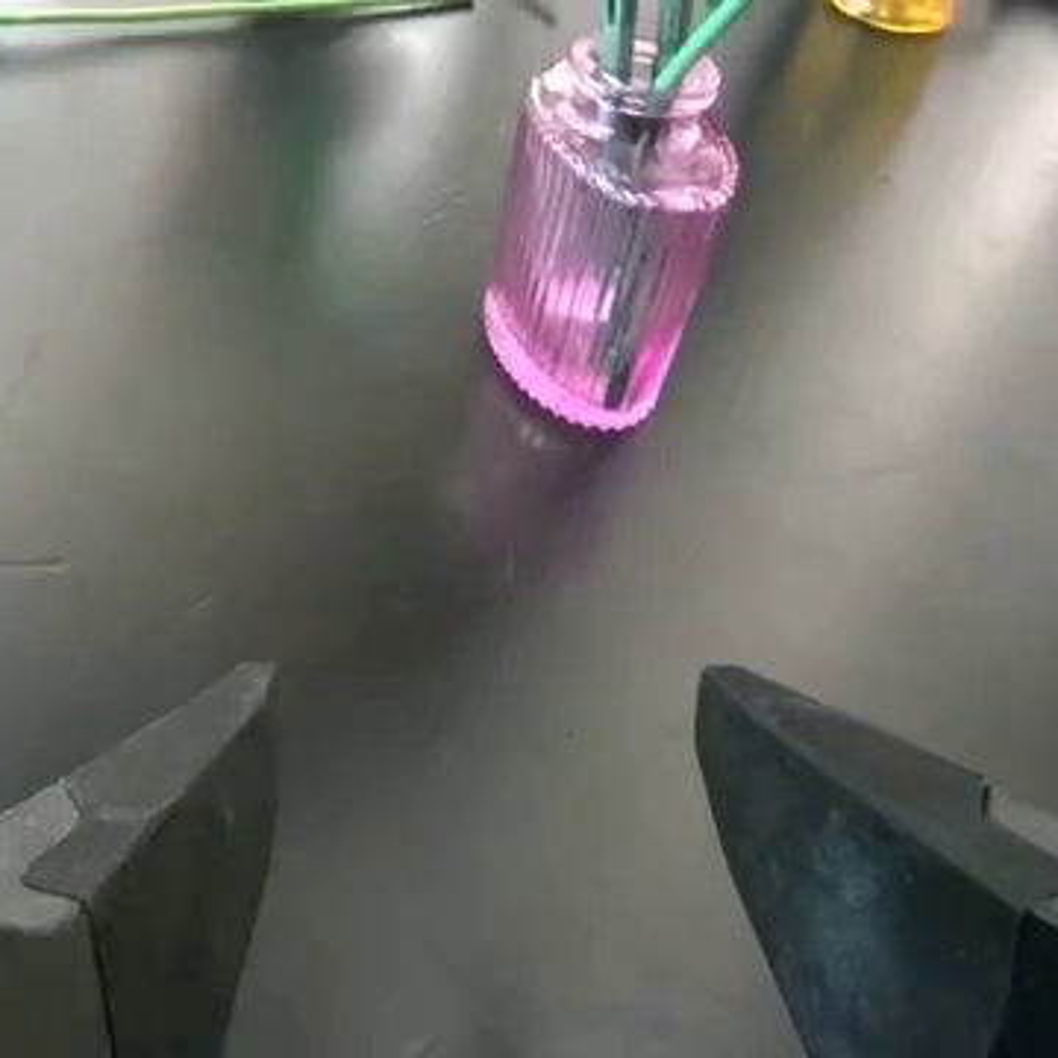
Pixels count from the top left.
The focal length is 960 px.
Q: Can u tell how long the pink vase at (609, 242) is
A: About 3.0 in
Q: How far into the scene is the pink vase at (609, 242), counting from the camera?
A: About 8.1 in
